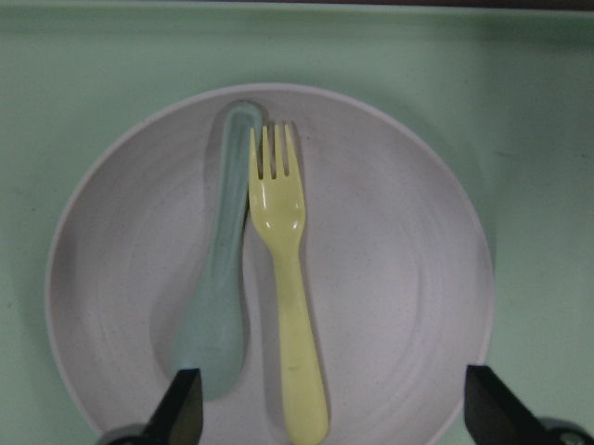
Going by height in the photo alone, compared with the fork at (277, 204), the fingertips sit lower.
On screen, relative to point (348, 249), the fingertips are lower.
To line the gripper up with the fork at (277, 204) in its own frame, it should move 22 millimeters left and 62 millimeters up.
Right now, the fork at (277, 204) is 78 millimeters from the gripper tips.
